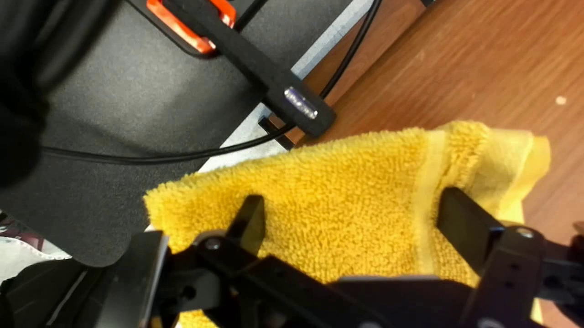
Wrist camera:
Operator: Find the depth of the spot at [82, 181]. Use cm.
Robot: ~20.7cm
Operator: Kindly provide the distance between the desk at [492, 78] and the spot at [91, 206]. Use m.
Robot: ~0.246m
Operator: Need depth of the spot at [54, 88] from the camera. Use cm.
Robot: ~19.2cm
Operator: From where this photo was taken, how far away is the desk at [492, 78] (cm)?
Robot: ~17.7cm
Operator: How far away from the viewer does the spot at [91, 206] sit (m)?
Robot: ~0.211m
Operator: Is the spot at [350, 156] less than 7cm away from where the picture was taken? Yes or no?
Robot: no
